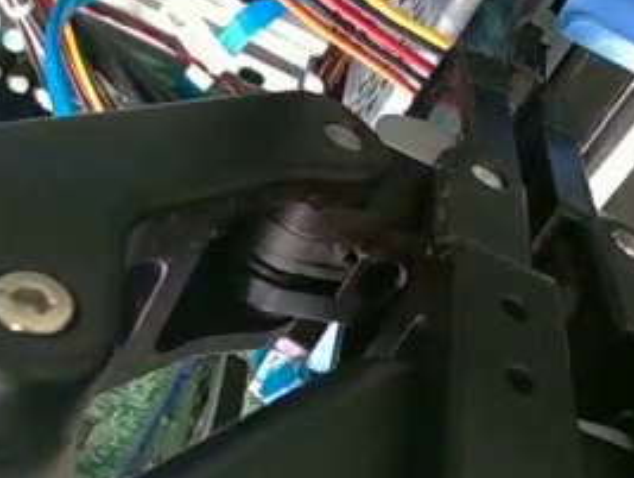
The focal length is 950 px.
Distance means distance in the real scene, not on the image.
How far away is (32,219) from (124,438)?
1.198 ft

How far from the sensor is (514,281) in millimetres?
93

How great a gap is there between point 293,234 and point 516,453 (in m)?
0.042

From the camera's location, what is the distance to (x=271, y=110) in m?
0.109

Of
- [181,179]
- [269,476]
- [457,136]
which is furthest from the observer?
[457,136]

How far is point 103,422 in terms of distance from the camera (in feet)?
1.393

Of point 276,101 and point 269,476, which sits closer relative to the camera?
point 269,476

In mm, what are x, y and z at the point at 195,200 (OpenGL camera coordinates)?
(-11, 4, -92)

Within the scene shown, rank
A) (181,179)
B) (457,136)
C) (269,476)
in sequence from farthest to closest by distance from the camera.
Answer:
(457,136) > (181,179) > (269,476)

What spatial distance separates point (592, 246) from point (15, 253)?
0.073 metres

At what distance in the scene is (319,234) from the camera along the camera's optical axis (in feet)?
0.353

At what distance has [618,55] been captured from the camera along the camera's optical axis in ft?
0.471

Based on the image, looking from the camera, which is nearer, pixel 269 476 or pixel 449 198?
pixel 269 476

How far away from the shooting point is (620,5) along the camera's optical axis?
0.466ft

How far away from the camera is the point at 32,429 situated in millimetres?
70

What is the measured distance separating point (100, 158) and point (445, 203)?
0.038 metres

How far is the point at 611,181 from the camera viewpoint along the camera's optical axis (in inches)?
6.54

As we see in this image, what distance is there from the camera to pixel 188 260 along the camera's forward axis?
0.323 ft

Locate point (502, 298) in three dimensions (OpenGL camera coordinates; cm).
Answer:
(1.8, -0.6, -9.0)

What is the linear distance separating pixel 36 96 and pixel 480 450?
272 mm

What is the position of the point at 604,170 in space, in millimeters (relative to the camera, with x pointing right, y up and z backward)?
(52, 12, -165)
